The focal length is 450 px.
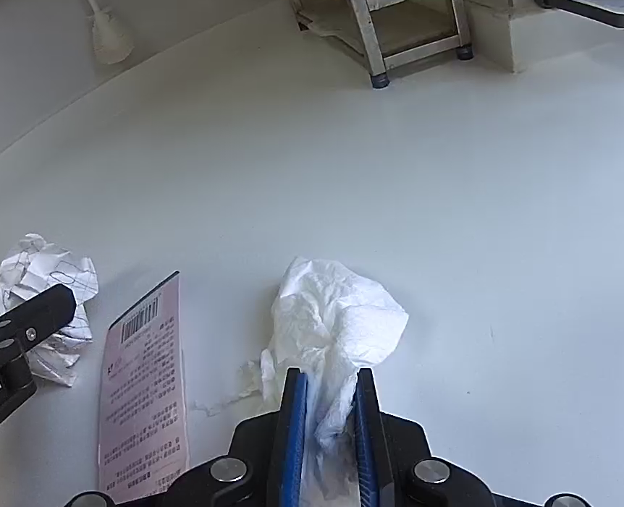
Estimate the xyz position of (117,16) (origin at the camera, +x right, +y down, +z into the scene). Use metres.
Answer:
(-0.208, -0.257, 0.395)

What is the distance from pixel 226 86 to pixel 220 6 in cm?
11.7

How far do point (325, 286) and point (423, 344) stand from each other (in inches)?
1.59

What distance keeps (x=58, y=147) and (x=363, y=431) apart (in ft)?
1.653

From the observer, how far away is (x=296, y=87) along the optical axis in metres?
0.337

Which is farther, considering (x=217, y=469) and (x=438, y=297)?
(x=438, y=297)

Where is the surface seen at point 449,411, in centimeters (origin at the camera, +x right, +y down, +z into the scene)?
(4.4, 5.0, 13.2)

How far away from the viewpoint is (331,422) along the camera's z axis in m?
0.110

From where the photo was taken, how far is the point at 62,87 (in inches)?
16.72

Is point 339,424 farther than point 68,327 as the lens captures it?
No

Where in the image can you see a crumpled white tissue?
(335,325)

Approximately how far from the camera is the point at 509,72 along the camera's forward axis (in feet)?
0.861

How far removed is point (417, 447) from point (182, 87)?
44.7 cm

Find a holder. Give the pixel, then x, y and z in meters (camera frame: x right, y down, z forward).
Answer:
(617,9), at (0.176, -0.147, 0.186)

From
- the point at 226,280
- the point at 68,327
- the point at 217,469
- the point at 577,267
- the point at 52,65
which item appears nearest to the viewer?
the point at 217,469

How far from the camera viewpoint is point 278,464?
0.079m

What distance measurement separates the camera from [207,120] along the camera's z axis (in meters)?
0.348

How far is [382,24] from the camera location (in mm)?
300

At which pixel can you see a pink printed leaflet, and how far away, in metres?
(147, 382), 0.160 metres

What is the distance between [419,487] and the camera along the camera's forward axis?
2.75 inches
